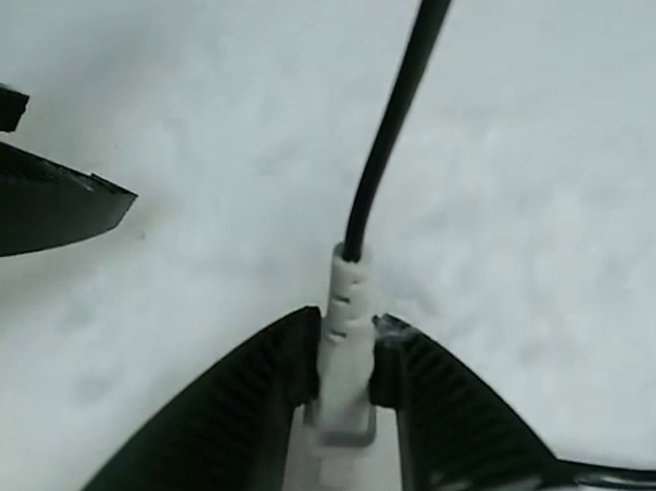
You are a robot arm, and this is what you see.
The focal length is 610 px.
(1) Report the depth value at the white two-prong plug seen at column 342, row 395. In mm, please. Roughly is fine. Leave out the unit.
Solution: 127
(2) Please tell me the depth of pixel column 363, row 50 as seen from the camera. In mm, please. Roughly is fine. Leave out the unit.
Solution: 276
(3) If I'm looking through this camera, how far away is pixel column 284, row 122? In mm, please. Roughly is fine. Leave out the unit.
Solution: 249
